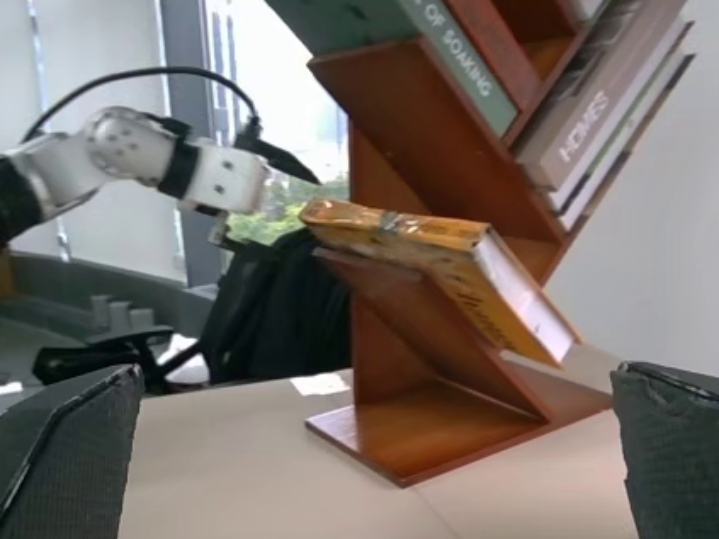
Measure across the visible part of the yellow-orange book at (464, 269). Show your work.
Physical size: about 18.4 cm
Opposite edges: (356, 204), (580, 339)
Size in pixels = sqrt((580 - 356)^2 + (339 - 204)^2) = 262 px
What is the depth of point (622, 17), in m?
0.56
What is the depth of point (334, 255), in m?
0.61
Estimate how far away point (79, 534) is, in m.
0.08
